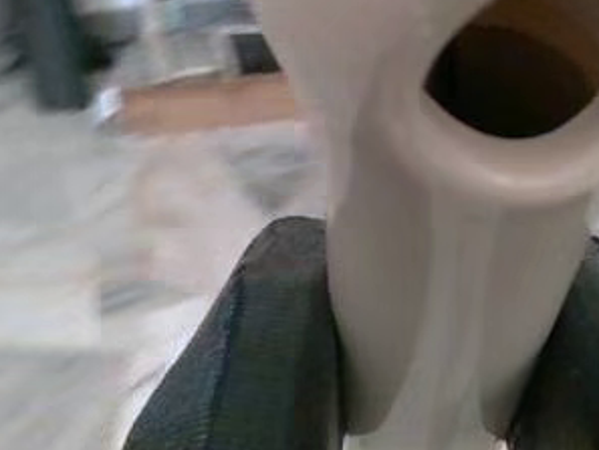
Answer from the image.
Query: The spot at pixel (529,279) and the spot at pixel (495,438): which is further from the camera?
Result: The spot at pixel (495,438).
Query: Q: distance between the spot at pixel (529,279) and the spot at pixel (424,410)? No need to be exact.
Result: 0.02 m.
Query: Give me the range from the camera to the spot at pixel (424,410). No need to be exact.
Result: 0.08 m.
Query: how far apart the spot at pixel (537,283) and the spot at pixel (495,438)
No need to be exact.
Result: 0.03 m.
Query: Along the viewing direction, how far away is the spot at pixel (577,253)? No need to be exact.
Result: 0.07 m.
